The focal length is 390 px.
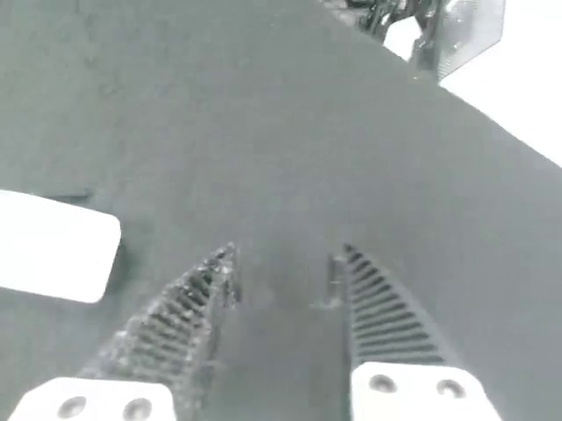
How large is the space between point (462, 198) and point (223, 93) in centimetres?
16.2

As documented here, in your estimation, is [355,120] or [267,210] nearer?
[267,210]

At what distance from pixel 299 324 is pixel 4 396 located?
118mm

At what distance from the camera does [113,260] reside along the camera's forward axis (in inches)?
6.52

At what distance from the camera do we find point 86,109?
17.9cm

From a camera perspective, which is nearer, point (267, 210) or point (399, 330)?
point (399, 330)

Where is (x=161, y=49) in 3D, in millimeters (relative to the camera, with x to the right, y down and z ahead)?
(-65, -82, 202)

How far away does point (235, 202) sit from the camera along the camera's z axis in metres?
0.19

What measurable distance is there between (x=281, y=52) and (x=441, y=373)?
20.1 cm

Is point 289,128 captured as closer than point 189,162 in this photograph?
No

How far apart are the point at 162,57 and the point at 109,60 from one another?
0.082ft

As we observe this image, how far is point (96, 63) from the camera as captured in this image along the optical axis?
187 millimetres

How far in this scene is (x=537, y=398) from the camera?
0.23m

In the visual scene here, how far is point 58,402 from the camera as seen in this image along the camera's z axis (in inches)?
2.78

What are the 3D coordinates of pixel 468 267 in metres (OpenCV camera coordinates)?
(0.109, 0.034, 0.242)

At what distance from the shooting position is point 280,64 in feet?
0.75

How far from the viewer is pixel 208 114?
20.1 cm

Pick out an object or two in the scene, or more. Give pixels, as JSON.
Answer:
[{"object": "white block", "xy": [52, 254]}]
